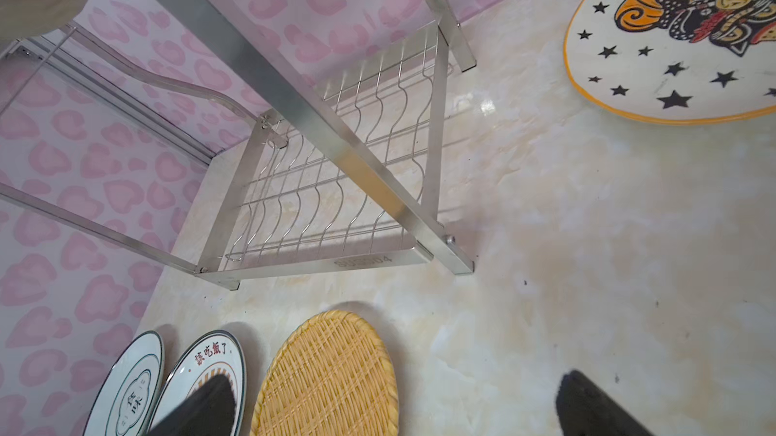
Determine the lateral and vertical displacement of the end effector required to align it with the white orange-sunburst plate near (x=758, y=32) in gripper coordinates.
11.0 inches to the right, 3.4 inches up
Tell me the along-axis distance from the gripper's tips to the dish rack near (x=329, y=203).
14.3 inches
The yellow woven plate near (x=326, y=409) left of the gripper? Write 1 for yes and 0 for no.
1
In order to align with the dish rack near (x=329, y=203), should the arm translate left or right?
Left
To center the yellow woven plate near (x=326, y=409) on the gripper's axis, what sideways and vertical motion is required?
2.6 inches to the left, 8.5 inches down
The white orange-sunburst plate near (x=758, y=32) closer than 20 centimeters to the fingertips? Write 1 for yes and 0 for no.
0
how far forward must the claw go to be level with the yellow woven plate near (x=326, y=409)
5.3 inches
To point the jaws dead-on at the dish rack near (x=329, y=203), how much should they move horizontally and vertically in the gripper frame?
3.7 inches to the left, 4.7 inches down
